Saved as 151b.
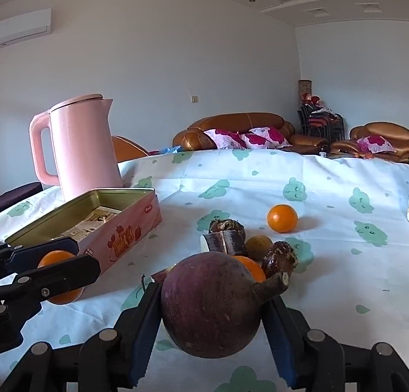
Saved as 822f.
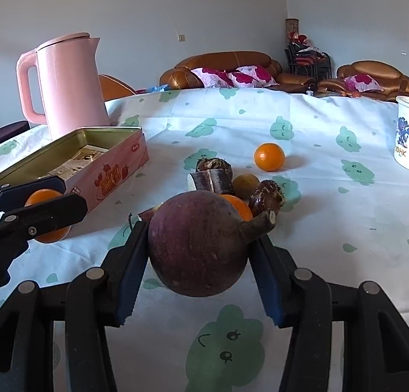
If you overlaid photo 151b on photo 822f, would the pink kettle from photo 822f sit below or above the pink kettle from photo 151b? Above
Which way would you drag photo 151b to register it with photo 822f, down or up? Up
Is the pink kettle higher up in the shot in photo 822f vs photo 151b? Yes
